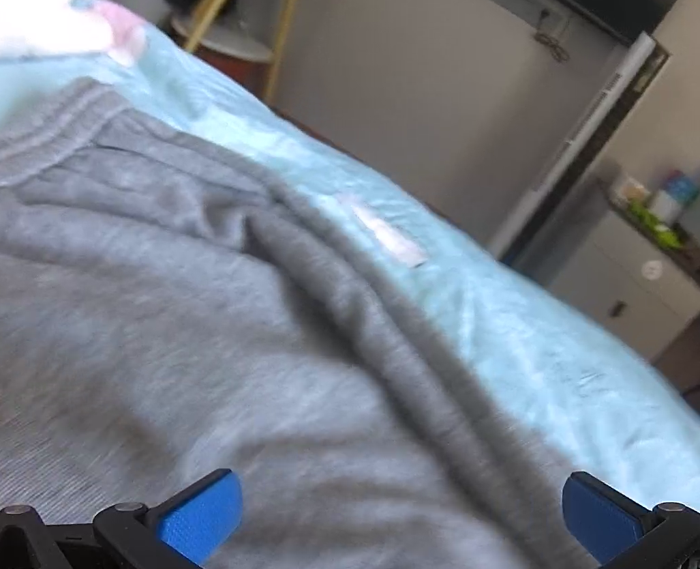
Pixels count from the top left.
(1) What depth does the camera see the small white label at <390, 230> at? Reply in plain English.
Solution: Relative to the camera, the small white label at <390, 230> sits at a depth of 38.9 cm.
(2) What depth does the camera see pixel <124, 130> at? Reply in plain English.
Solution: Relative to the camera, pixel <124, 130> sits at a depth of 27.7 cm.
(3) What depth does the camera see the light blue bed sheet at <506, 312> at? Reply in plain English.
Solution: Relative to the camera, the light blue bed sheet at <506, 312> sits at a depth of 37.6 cm.
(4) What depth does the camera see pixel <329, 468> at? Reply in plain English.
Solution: Relative to the camera, pixel <329, 468> sits at a depth of 18.2 cm.
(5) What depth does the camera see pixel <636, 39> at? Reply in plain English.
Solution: Relative to the camera, pixel <636, 39> sits at a depth of 127.3 cm.
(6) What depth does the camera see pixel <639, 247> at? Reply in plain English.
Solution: Relative to the camera, pixel <639, 247> sits at a depth of 116.9 cm.
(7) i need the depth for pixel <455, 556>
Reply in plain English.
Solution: The distance between the camera and pixel <455, 556> comes out to 16.6 cm.
